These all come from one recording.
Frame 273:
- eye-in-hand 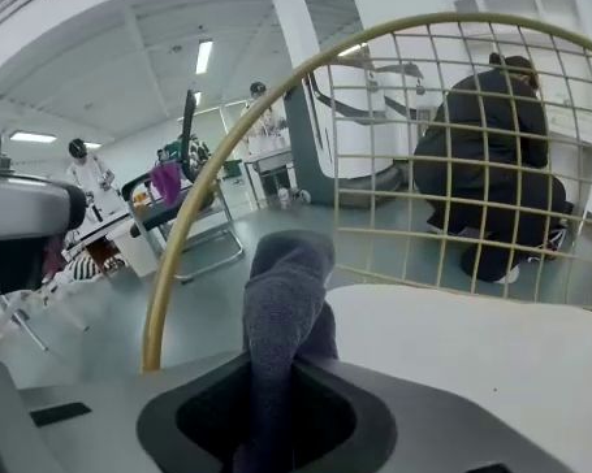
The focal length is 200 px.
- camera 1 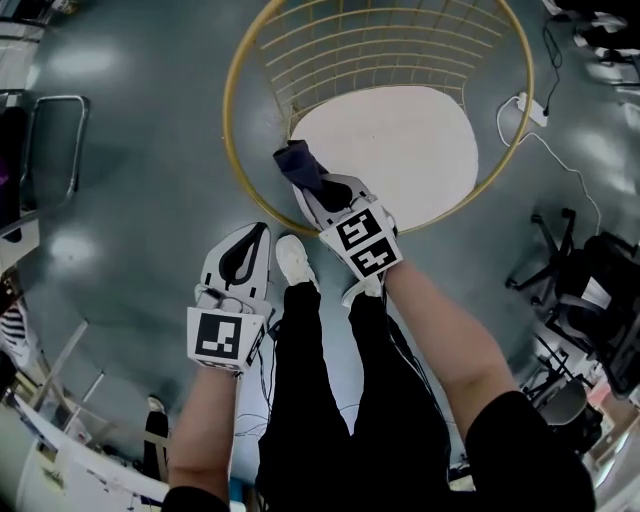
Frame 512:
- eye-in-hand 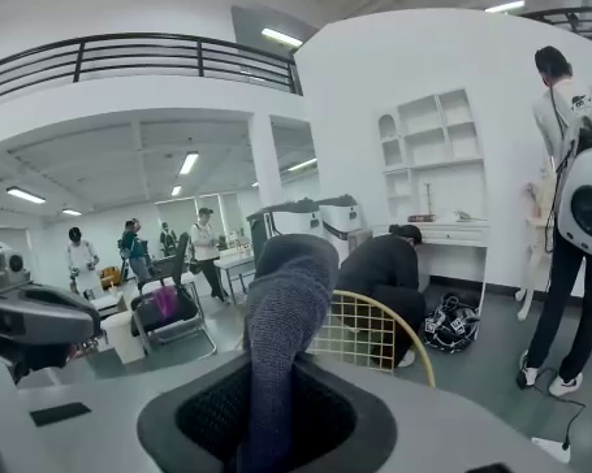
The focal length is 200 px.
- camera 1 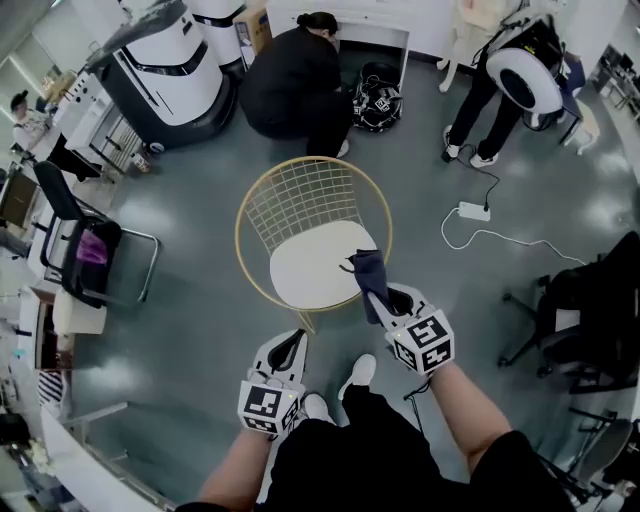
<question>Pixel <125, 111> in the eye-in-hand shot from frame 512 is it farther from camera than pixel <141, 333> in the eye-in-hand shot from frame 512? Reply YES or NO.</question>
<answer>YES</answer>
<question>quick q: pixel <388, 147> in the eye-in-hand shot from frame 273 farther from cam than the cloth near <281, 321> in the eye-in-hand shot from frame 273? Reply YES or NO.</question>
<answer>YES</answer>
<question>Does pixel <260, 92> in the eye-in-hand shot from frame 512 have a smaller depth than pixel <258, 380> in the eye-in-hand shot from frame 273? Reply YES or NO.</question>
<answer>NO</answer>
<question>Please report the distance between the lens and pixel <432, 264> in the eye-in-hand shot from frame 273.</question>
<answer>~0.86 m</answer>
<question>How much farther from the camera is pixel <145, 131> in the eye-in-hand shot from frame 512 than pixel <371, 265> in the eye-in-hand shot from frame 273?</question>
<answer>1.34 m</answer>
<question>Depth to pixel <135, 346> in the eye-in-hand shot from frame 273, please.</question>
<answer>~0.68 m</answer>
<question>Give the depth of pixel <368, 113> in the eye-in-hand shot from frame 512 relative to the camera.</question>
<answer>~2.10 m</answer>
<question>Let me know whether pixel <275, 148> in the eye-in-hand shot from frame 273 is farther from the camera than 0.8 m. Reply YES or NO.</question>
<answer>YES</answer>
